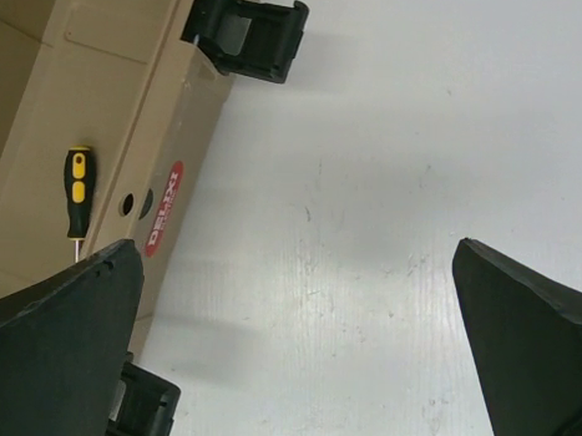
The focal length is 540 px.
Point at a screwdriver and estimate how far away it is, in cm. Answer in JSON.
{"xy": [80, 167], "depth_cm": 47.6}
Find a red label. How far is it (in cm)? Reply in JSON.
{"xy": [176, 183], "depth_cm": 43.0}
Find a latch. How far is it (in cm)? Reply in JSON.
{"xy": [246, 31], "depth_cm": 35.9}
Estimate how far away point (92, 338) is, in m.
0.11
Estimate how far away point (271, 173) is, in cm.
48.0
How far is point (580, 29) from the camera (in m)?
0.45
